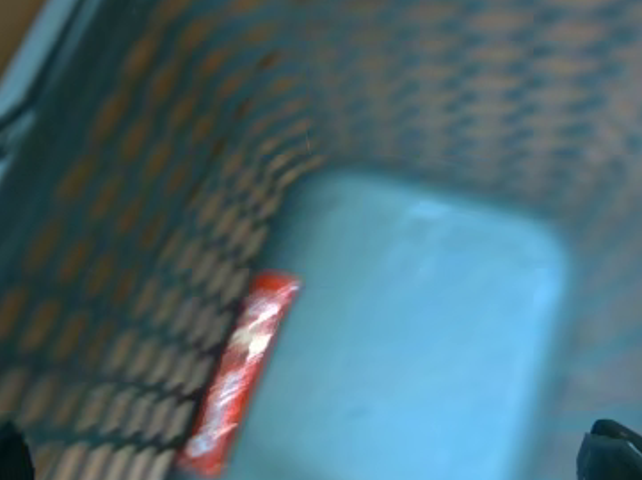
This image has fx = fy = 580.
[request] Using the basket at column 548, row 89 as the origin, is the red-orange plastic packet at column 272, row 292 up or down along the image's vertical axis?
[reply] down
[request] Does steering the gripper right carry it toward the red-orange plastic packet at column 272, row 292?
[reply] nope
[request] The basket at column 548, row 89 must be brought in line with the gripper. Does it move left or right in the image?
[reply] left
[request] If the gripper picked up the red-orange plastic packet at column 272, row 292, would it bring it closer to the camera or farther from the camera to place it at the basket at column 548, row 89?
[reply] closer
